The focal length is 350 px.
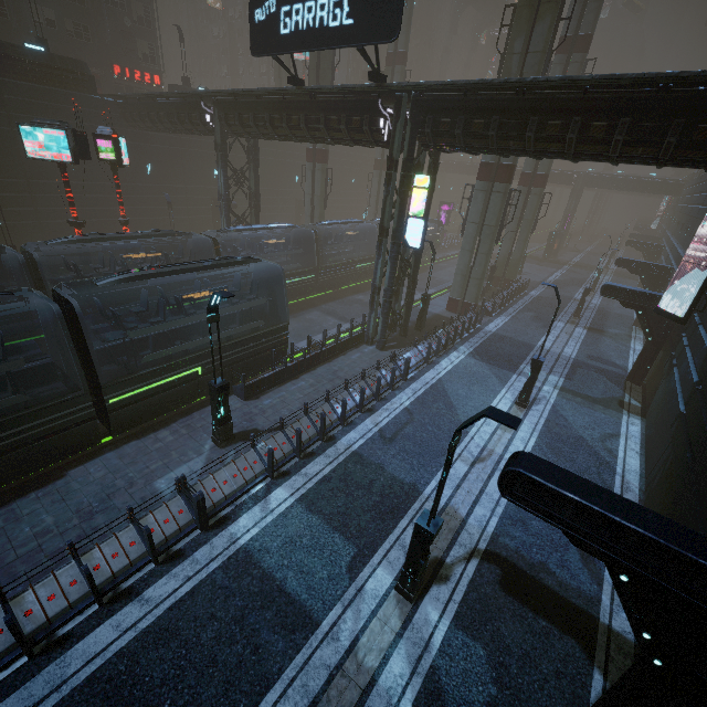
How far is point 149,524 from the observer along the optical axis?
8.88 meters

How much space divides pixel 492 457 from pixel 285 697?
949 centimetres

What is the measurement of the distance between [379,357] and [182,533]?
12591mm

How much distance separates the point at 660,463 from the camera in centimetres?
1212

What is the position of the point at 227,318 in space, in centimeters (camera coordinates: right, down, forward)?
(-612, -168, 1711)

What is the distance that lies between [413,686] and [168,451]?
948cm

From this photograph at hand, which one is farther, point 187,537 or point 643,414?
point 643,414

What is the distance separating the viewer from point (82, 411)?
10.9m

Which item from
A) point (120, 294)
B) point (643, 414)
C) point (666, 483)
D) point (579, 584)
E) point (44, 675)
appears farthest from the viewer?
point (120, 294)

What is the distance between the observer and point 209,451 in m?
12.1

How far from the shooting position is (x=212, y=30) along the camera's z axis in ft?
229

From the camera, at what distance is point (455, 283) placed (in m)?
26.0

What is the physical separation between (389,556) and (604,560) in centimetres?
531

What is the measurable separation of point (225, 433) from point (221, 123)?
20.3m

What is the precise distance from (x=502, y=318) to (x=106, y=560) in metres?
26.6

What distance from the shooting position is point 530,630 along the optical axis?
26.8 feet

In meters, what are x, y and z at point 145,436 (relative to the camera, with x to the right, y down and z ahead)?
(-7.29, 2.92, 12.37)

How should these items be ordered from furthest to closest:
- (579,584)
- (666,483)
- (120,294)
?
(120,294) → (666,483) → (579,584)

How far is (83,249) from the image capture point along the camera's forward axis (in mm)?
19688

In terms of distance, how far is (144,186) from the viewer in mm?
31547

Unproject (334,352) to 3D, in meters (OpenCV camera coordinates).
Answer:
(-1.03, -0.03, 18.84)

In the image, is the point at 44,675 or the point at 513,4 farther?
the point at 513,4

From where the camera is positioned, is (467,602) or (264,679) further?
(467,602)
